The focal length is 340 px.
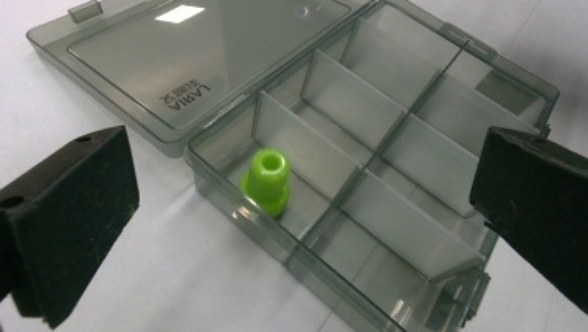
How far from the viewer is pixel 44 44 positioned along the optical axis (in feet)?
0.672

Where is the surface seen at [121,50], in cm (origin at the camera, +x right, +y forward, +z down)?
(-11.3, 21.6, -7.6)

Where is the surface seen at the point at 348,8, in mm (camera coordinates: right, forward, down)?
(47, 294, -137)

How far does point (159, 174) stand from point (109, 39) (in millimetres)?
110

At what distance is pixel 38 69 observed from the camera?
19.6cm

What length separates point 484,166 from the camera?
0.086 metres

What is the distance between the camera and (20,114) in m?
0.178

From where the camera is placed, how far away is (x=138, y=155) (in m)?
0.181

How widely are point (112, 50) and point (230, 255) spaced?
0.511ft

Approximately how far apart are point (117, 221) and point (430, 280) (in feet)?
0.512

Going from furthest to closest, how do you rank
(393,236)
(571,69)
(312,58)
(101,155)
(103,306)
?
(571,69)
(312,58)
(393,236)
(103,306)
(101,155)

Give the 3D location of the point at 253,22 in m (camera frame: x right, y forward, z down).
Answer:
(-0.031, 0.259, -0.111)

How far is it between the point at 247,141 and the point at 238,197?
0.067 metres

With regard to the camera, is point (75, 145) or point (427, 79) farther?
point (427, 79)

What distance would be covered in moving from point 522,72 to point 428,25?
6.8cm

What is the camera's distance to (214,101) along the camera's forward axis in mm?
210

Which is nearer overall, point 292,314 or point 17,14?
point 292,314

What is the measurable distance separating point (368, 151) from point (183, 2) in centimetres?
18.0

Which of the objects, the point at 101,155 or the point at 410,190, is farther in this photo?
the point at 410,190

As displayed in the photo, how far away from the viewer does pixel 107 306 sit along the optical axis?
0.142 m

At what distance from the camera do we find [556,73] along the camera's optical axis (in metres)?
0.308

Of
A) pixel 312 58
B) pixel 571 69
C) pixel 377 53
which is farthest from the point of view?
pixel 571 69

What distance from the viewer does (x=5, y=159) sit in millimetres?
164
